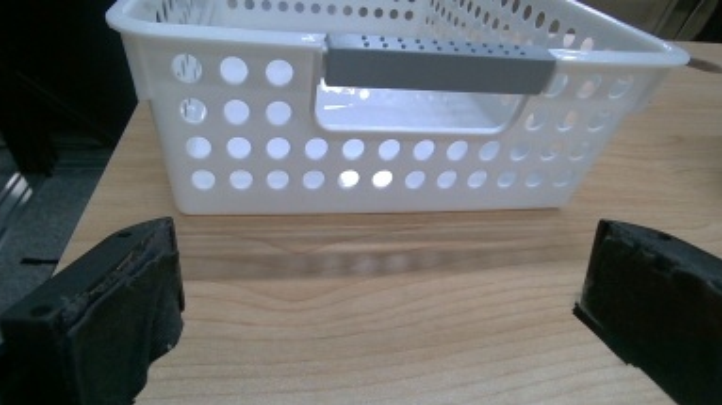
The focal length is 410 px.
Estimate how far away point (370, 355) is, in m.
0.139
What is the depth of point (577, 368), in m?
0.144
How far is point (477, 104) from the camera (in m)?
0.290
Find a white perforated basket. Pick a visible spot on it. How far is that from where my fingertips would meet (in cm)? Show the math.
Where the fingertips would meet: pixel (374, 253), depth ≈ 11.4 cm
White perforated basket: pixel (285, 145), depth ≈ 15.9 cm
Forward = object depth − fingertip depth = 15.9 − 11.4 = 4.5 cm
Right of the fingertips ≈ -3.1 cm
Down from the fingertips ≈ -3.9 cm
Straight-line distance = √(forward² + right² + down²) = √(4.5² + (-3.1)² + (-3.9)²) = 6.7 cm
